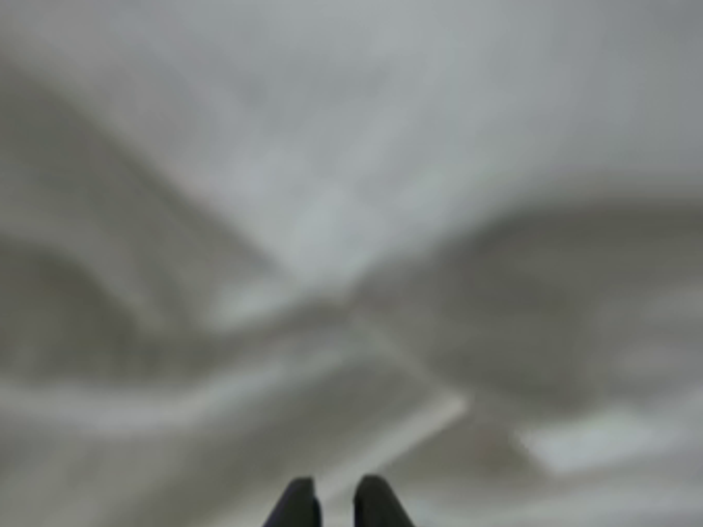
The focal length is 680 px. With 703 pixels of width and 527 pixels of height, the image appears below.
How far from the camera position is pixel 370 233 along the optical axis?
130mm

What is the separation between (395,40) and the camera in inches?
4.70

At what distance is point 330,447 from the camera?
5.64 inches

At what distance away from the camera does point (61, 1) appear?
0.378 ft

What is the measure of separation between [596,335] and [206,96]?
9.0 centimetres

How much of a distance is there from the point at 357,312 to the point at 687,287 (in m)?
0.067

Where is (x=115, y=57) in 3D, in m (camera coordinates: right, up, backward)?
(-0.042, 0.036, -0.119)

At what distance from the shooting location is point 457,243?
5.16 inches

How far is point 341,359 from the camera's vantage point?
0.137m

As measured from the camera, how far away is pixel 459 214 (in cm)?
12.9

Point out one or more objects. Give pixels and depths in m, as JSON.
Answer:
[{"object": "rumpled white cloth", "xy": [511, 146], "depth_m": 0.126}]

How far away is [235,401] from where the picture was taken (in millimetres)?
139

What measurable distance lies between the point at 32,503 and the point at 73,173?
0.075 m

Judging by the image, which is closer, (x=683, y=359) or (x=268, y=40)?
(x=268, y=40)

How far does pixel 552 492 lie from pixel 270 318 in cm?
7.5

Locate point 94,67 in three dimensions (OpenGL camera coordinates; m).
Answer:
(-0.046, 0.035, -0.119)
